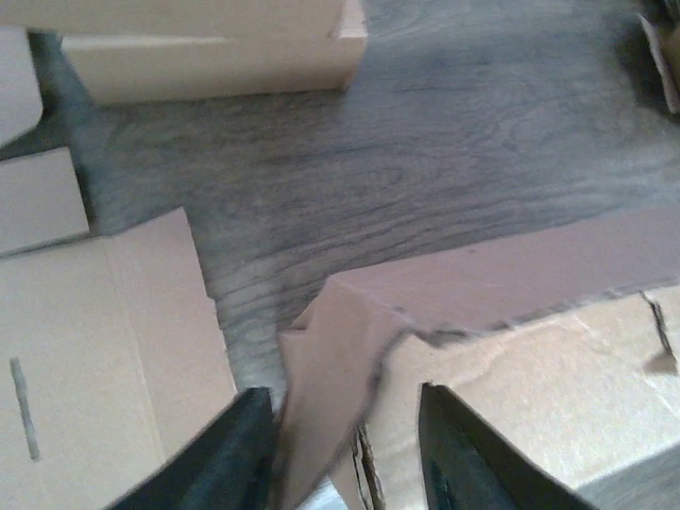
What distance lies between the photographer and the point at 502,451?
0.063m

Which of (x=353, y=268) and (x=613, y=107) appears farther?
(x=613, y=107)

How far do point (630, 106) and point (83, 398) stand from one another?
511mm

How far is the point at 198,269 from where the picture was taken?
0.275 meters

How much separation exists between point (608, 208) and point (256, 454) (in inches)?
15.41

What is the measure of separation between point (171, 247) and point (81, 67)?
11.7 centimetres

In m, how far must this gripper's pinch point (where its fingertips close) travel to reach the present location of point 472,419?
0.031

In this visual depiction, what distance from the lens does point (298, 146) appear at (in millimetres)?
311

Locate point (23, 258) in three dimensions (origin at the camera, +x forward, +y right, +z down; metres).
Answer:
(0.253, -0.197, 0.000)

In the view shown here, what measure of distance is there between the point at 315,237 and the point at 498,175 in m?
0.166

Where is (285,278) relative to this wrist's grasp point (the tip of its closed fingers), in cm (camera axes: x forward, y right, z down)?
(19.6, -4.2, -2.1)

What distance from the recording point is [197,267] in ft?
0.902

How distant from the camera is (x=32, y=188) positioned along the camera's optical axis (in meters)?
0.255

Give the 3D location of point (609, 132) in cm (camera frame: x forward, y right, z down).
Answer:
(38.3, 24.7, -11.8)

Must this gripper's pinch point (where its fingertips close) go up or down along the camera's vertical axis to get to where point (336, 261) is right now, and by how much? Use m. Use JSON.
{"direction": "up", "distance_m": 0.032}

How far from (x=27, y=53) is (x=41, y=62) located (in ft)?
0.053

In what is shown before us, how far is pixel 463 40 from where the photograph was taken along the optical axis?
0.365 metres

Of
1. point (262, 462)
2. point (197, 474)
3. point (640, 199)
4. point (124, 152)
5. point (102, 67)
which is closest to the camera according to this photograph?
point (197, 474)

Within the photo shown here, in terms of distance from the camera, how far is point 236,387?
0.269 meters

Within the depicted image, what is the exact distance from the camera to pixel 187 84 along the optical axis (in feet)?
0.918

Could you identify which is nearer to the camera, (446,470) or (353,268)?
(446,470)

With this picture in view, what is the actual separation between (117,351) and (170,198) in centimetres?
10.5

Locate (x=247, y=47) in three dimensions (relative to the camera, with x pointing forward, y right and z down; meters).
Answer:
(0.254, -0.060, -0.130)

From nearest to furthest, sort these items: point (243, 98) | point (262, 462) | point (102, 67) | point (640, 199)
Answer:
1. point (262, 462)
2. point (102, 67)
3. point (243, 98)
4. point (640, 199)

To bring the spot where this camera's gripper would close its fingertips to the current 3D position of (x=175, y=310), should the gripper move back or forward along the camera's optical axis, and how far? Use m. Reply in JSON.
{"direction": "forward", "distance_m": 0.169}

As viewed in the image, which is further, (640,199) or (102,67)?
(640,199)

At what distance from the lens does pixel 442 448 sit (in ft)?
0.245
